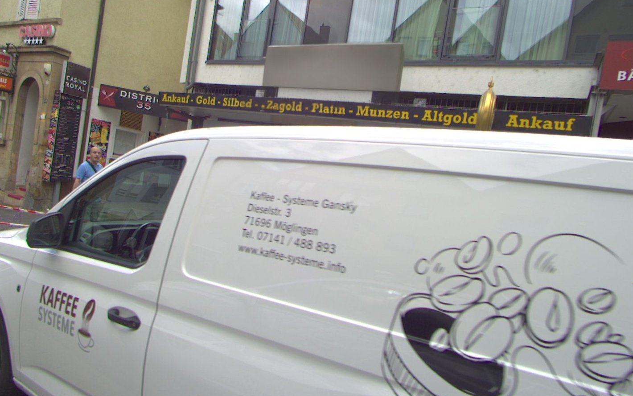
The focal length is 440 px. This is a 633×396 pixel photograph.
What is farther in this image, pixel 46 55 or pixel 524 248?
pixel 46 55

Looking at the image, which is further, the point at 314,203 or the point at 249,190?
the point at 249,190

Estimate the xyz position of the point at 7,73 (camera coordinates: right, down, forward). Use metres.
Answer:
(-8.70, -3.37, 11.87)

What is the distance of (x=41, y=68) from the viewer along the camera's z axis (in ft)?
36.8

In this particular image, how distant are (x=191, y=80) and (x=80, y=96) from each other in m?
2.94

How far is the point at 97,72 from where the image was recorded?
11992mm

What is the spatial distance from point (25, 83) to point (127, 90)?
2643mm

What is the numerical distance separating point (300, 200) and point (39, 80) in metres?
12.4

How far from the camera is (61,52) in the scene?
433 inches

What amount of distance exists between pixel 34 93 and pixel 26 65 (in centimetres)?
81

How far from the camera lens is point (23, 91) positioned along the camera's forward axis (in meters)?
11.7

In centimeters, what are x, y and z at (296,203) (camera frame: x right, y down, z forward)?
(-8, 2, 162)

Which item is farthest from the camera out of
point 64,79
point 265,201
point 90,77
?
point 90,77

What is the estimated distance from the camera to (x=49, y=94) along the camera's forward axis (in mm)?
10929

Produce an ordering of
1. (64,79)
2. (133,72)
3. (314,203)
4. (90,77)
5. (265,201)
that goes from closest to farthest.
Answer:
(314,203), (265,201), (64,79), (90,77), (133,72)

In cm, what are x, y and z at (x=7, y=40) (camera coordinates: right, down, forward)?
(-880, -430, 1199)

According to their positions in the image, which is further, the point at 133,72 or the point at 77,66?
the point at 133,72

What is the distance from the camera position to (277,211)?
152cm

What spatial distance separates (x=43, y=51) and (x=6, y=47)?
7.06 ft

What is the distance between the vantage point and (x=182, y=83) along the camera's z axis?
12.0 m

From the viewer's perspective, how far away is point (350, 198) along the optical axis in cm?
128

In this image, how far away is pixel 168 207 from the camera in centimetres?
192

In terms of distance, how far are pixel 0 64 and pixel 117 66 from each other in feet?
9.66
